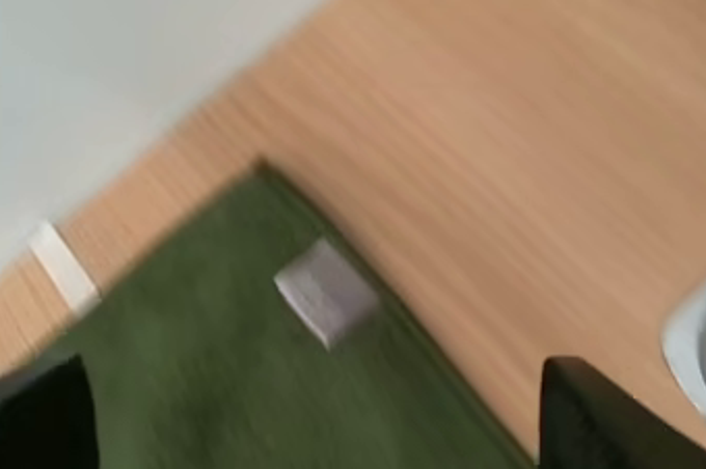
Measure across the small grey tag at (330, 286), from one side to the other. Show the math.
Physical size ≈ 2.7 cm
Opposite edges: (299, 315), (352, 268)
Apparent size = sqrt((352 - 299)^2 + (315 - 268)^2) = 71 px
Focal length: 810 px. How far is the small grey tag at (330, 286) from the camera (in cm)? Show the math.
Distance = focal length * physical size / apparent size = 810 * 2.7 / 71 = 30.8 cm
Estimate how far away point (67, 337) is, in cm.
32.5
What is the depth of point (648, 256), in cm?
29.6
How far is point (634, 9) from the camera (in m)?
0.34
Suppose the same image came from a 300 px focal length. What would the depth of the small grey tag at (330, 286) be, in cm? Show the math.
Distance = focal length * physical size / apparent size = 300 * 2.7 / 71 = 11.4 cm
